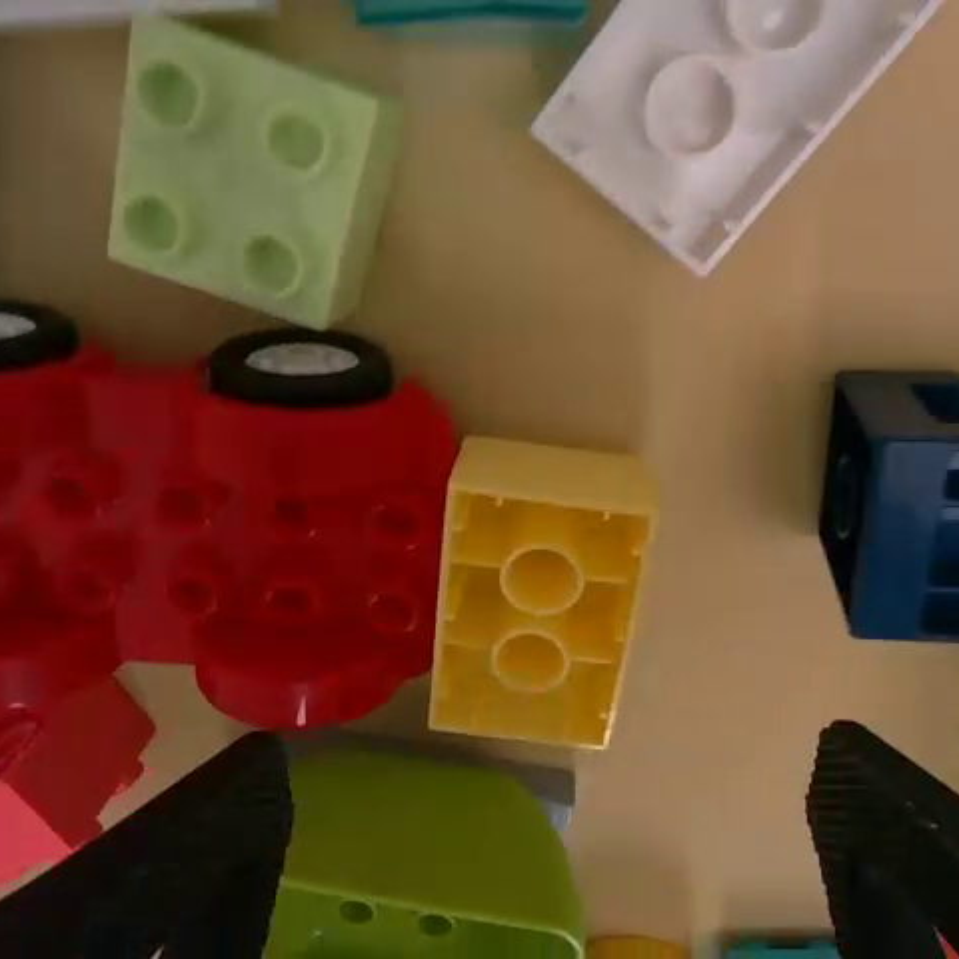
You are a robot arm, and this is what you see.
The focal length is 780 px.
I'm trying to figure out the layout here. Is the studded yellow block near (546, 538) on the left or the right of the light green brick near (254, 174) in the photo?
right
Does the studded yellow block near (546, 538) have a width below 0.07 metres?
yes
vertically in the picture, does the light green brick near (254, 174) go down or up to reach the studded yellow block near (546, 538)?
down
